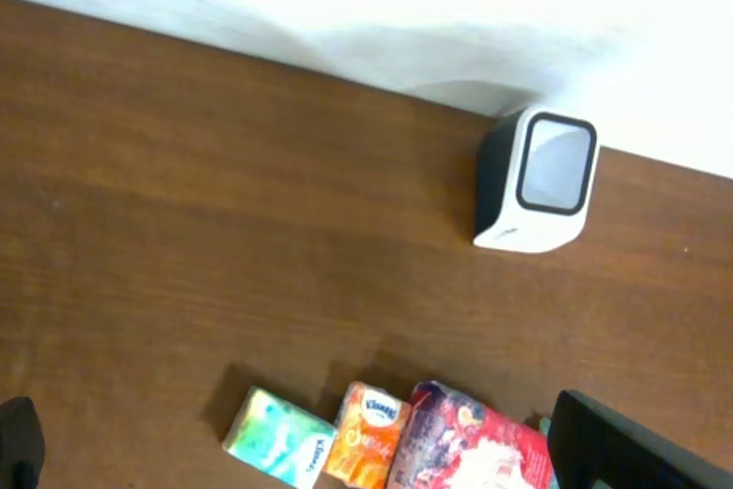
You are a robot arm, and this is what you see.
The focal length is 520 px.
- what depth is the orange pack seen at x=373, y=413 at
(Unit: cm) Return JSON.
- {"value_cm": 42.2}
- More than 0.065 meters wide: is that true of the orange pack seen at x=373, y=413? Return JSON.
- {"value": false}
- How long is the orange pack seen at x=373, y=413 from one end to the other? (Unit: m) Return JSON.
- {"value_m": 0.077}
